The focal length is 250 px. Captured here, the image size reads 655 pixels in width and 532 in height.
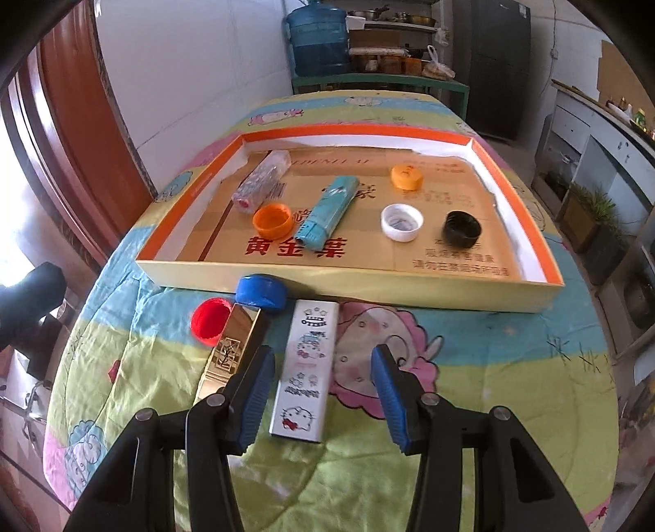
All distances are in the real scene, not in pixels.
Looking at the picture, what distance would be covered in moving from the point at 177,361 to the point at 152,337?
33 mm

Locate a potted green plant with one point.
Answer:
(593, 205)

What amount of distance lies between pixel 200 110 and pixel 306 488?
542 mm

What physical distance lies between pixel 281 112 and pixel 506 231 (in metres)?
0.50

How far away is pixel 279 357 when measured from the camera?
0.439 ft

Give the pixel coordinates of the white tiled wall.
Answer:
(184,69)

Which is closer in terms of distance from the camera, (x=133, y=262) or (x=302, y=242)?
(x=302, y=242)

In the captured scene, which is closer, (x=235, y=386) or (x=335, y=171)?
(x=235, y=386)

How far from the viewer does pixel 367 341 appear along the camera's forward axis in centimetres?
13.4

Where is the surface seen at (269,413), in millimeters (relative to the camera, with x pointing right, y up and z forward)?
(-29, -66, 116)

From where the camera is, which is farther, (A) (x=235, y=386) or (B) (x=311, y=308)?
(B) (x=311, y=308)

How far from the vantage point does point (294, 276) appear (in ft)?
0.44

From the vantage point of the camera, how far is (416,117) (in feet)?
1.21

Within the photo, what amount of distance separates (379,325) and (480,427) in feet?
0.27

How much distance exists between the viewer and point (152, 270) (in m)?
0.15

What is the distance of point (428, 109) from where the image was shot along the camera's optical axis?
0.42 meters

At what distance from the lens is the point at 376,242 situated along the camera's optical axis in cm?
17.6

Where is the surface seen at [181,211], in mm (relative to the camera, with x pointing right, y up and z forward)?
(-132, 68, 196)

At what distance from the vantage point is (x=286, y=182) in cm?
22.9
